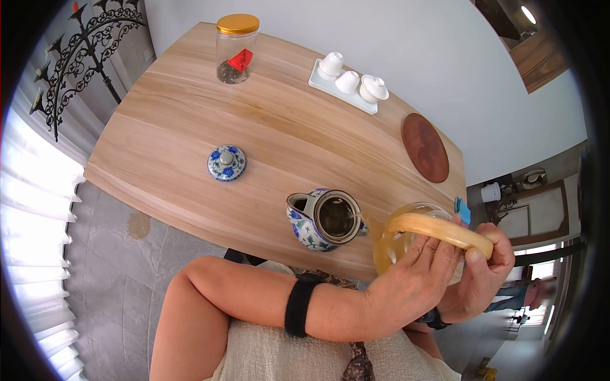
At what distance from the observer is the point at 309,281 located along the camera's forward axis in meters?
0.181

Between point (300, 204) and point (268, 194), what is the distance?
8.7 cm

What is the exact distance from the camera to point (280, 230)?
0.351 metres

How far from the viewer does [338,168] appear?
0.417 m

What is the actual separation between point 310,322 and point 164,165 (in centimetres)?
35.2

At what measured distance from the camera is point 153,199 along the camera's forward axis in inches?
11.29

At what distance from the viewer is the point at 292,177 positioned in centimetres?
38.0

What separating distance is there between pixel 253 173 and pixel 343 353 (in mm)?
325

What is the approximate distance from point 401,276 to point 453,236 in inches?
2.47

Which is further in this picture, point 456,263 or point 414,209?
point 414,209

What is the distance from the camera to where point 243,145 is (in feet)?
1.202

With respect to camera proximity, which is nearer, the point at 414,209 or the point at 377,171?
the point at 414,209

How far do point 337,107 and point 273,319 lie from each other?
473 millimetres

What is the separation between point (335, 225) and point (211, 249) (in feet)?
2.735

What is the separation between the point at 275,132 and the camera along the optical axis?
1.284ft

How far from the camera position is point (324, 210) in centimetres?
32.0

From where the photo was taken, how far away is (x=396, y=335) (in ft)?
0.597

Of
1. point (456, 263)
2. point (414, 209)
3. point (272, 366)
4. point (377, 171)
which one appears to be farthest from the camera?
point (377, 171)

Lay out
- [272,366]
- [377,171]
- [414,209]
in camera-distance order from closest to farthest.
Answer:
1. [272,366]
2. [414,209]
3. [377,171]

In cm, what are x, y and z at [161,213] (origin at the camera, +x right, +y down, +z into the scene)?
(-24.2, 3.8, 28.9)

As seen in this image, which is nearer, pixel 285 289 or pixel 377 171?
pixel 285 289

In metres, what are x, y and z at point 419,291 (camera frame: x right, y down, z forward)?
(0.115, 0.092, 0.137)

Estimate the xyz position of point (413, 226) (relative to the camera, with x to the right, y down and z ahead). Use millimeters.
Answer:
(109, 31, 156)
